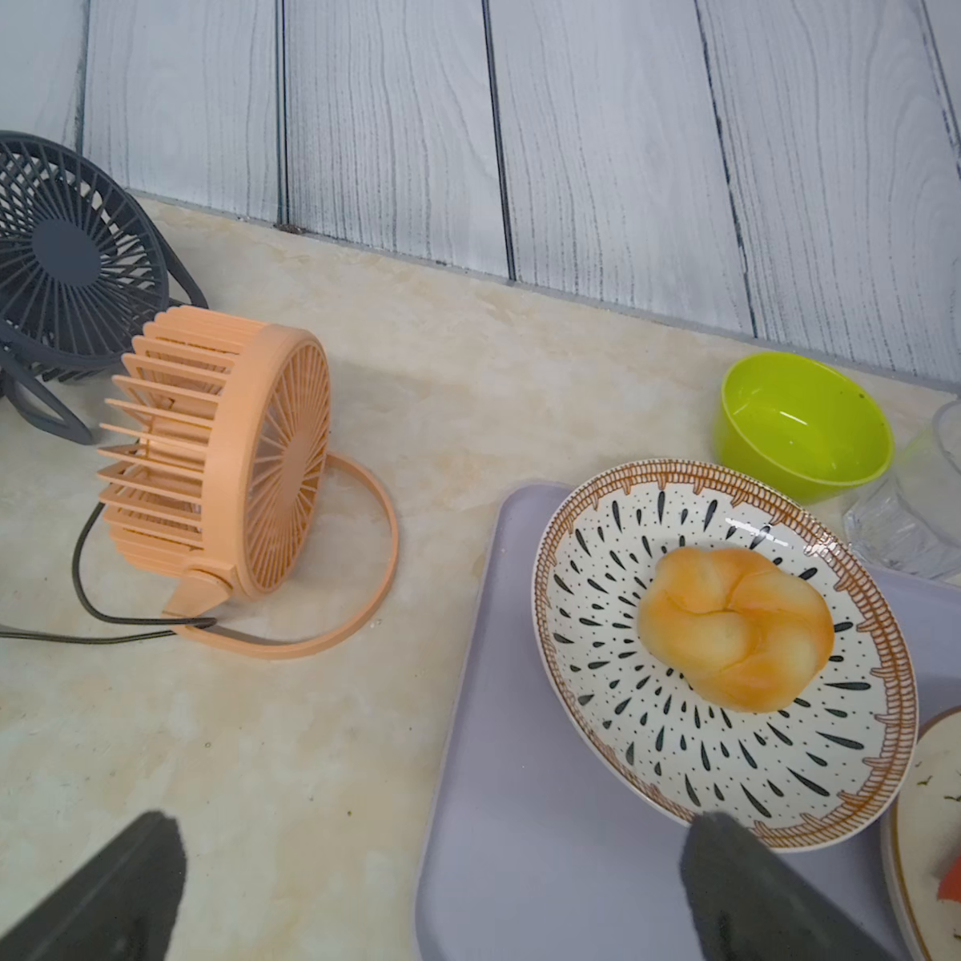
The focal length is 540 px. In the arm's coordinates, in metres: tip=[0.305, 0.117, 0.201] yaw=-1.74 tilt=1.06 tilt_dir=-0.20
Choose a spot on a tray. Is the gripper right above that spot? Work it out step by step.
Tray: at (548, 875)
Where the gripper would land: (414, 874)
Gap right in the image ≈ 0.063 m
Gap up in the image ≈ 0.001 m
Image right, in the arm's axes = (cos(yaw), sin(yaw)) = (cos(-1.74), sin(-1.74)) = (-0.168, -0.986)
Image up, in the arm's axes = (-sin(yaw), cos(yaw)) = (0.986, -0.168)
Move = gap right · image right + gap up · image up = 0.063 · (-0.168, -0.986) + 0.001 · (0.986, -0.168) = (-0.010, -0.062) m
Goal = tip + move = (0.305, 0.117) + (-0.010, -0.062) = (0.295, 0.055) m
Distance to move = √((-0.010)² + (-0.062)²) = 0.063 m
Lined up (within 0.02 m)? 0.063 ≥ 0.02, so no
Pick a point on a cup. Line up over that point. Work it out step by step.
Cup: at (921, 532)
Where the gripper would land: (414, 874)
Gap right in the image ≈ 0.293 m
Gap up in the image ≈ 0.164 m
Image right, in the arm's axes = (cos(yaw), sin(yaw)) = (cos(-1.74), sin(-1.74)) = (-0.168, -0.986)
Image up, in the arm's axes = (-sin(yaw), cos(yaw)) = (0.986, -0.168)
Move = gap right · image right + gap up · image up = 0.293 · (-0.168, -0.986) + 0.164 · (0.986, -0.168) = (0.112, -0.316) m
Goal = tip + move = (0.305, 0.117) + (0.112, -0.316) = (0.417, -0.199) m
Distance to move = √(0.112² + (-0.316)²) = 0.335 m
Lined up before moving (within 0.02 m)? 0.335 ≥ 0.02, so no
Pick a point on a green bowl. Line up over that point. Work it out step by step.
Green bowl: at (804, 432)
Where the gripper would land: (414, 874)
Gap right in the image ≈ 0.279 m
Gap up in the image ≈ 0.263 m
Image right, in the arm's axes = (cos(yaw), sin(yaw)) = (cos(-1.74), sin(-1.74)) = (-0.168, -0.986)
Image up, in the arm's axes = (-sin(yaw), cos(yaw)) = (0.986, -0.168)
Move = gap right · image right + gap up · image up = 0.279 · (-0.168, -0.986) + 0.263 · (0.986, -0.168) = (0.212, -0.319) m
Goal = tip + move = (0.305, 0.117) + (0.212, -0.319) = (0.517, -0.202) m
Distance to move = √(0.212² + (-0.319)²) = 0.383 m
Lined up before moving (within 0.02 m)? 0.383 ≥ 0.02, so no
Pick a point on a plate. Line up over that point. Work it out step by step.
Plate: at (804, 769)
Where the gripper would land: (414, 874)
Gap right in the image ≈ 0.192 m
Gap up in the image ≈ 0.044 m
Image right, in the arm's axes = (cos(yaw), sin(yaw)) = (cos(-1.74), sin(-1.74)) = (-0.168, -0.986)
Image up, in the arm's axes = (-sin(yaw), cos(yaw)) = (0.986, -0.168)
Move = gap right · image right + gap up · image up = 0.192 · (-0.168, -0.986) + 0.044 · (0.986, -0.168) = (0.011, -0.197) m
Goal = tip + move = (0.305, 0.117) + (0.011, -0.197) = (0.316, -0.080) m
Distance to move = √(0.011² + (-0.197)²) = 0.197 m
Lined up before moving (within 0.02 m)? 0.197 ≥ 0.02, so no
